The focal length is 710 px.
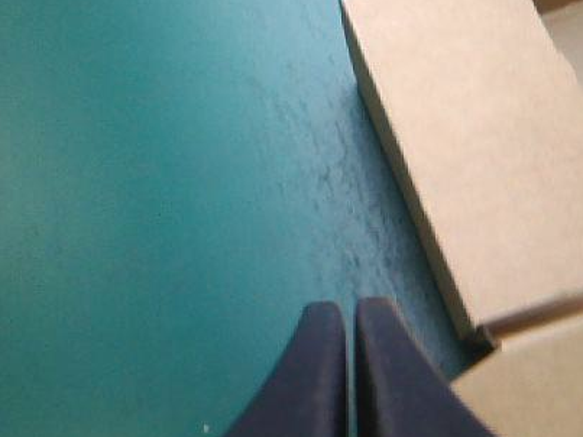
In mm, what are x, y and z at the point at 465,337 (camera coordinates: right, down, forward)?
(94, 65, 388)

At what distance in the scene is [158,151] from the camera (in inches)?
18.02

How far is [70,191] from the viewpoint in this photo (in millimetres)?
458

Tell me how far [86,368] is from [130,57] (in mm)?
199

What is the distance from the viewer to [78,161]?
1.516ft

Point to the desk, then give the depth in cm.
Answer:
(101,143), 46.4 cm

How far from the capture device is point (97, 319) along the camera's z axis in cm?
43.5

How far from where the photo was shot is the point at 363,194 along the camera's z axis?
1.425 feet

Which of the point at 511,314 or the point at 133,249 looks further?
the point at 133,249

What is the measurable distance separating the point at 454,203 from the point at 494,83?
63 millimetres

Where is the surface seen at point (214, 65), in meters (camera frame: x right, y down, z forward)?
(-0.050, -0.100, 0.468)

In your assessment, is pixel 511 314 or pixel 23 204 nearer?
pixel 511 314

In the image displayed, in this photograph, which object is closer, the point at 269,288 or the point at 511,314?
the point at 511,314

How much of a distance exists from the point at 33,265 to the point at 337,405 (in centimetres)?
39.1

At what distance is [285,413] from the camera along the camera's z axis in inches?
3.34

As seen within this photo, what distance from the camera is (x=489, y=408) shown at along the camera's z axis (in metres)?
0.307

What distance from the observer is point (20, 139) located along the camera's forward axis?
470 mm

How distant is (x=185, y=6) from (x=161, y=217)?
0.483ft
